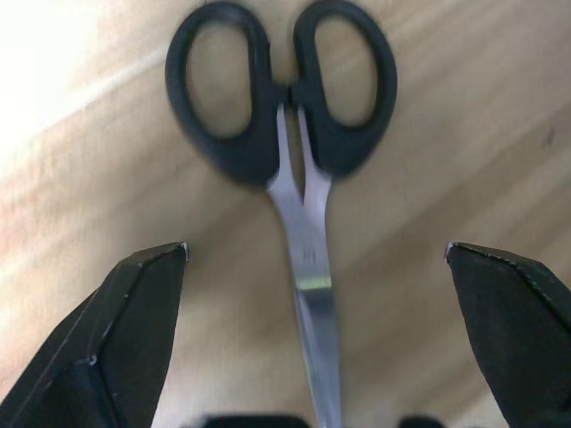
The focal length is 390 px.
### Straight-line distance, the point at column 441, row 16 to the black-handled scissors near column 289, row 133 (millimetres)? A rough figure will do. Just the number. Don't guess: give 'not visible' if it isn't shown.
69

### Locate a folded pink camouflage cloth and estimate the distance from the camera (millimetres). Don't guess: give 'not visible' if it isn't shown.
not visible

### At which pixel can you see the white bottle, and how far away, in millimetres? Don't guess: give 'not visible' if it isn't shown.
not visible

